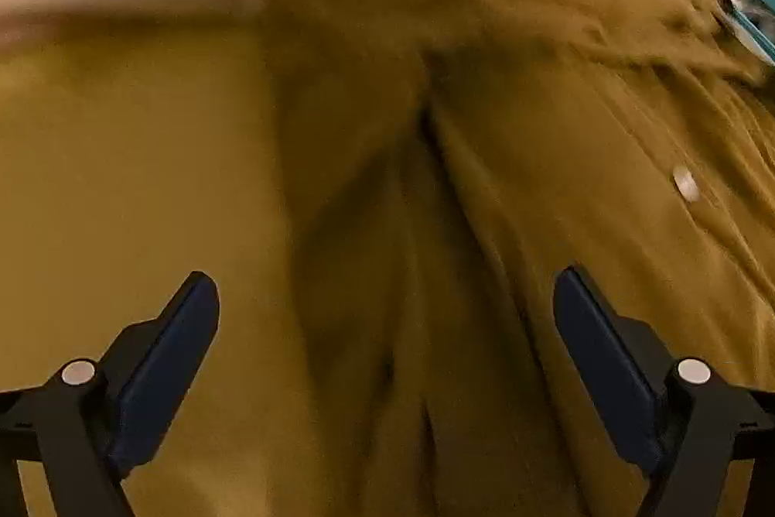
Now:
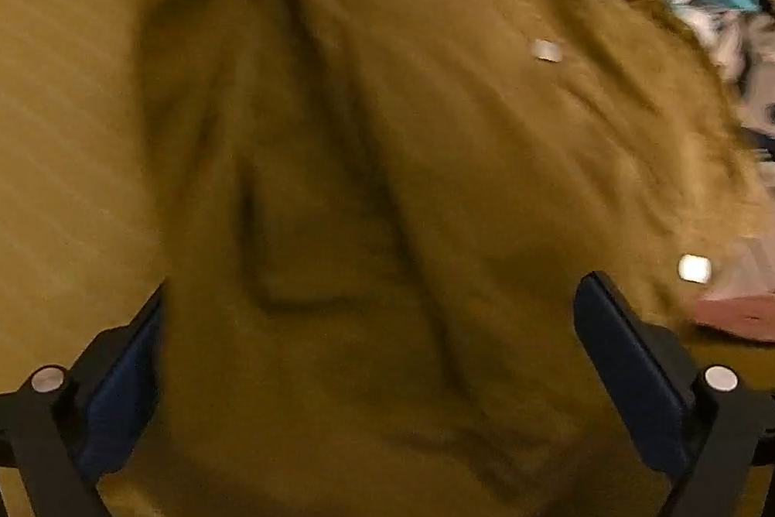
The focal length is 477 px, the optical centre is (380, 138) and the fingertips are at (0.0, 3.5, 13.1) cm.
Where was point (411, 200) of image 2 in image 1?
[571, 407]
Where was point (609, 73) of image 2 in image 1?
[740, 194]
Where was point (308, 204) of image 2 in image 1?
[474, 418]
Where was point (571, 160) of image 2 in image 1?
[711, 319]
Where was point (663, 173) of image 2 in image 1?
out of view
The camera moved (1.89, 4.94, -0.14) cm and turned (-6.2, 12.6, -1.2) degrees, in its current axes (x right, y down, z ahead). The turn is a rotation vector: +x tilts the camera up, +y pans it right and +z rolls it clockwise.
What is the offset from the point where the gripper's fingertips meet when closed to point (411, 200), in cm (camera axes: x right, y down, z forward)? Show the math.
Match in image 1: (571, 407)
Lens distortion: too large to triangulate
Estimated depth: about 14.9 cm
Right of the camera = (x - centre x) * depth / focal length = (411 - 380) * 14.9 / 477 = 1.0 cm
Down from the camera = (y - centre y) * depth / focal length = (200 - 138) * 14.9 / 477 = 1.9 cm
Offset = (right, down, depth) - fingertips = (1.0, 1.9, 14.9) - (0.0, 3.5, 13.1) = (1.0, -1.6, 1.8) cm
Between the fingers? no
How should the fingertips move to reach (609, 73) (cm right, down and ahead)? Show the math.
Match in image 1: (740, 194)
Lens distortion: too large to triangulate
Estimated depth: about 26.9 cm
Right of the camera: about 14.2 cm
Down from the camera: about -4.0 cm
Offset = (right, down, depth) - fingertips = (14.2, -4.0, 26.9) - (0.0, 3.5, 13.1) = (14.2, -7.5, 13.8) cm
Between the fingers? no
